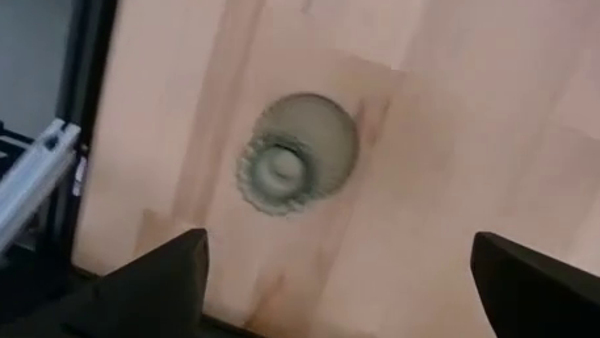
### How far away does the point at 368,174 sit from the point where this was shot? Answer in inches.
roughly 11.0 in

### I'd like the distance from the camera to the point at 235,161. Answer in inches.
roughly 11.4 in

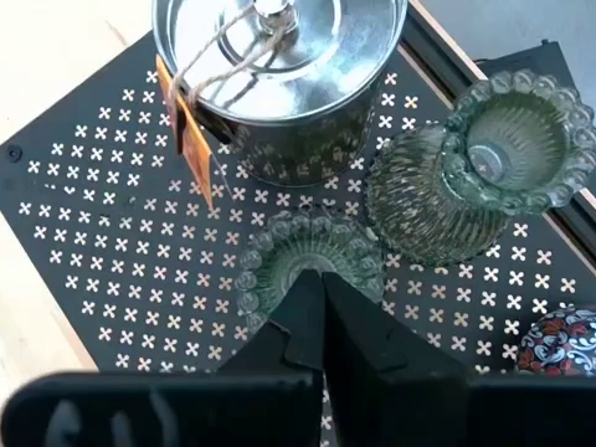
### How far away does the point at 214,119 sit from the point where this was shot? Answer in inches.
roughly 4.8 in

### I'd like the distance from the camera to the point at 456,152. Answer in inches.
roughly 4.4 in

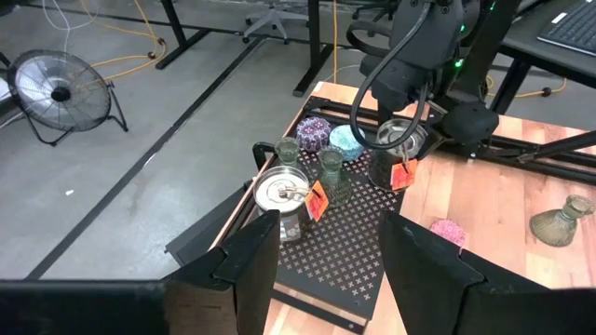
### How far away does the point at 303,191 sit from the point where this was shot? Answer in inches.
roughly 15.6 in

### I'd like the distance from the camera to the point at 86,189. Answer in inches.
roughly 71.1 in

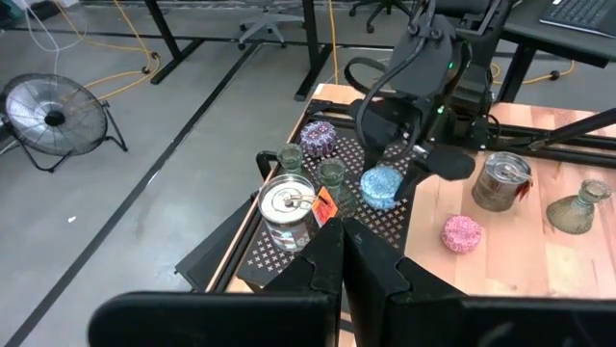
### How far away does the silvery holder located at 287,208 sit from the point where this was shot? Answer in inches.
roughly 15.5 in

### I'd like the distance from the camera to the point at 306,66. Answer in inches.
roughly 100.9 in

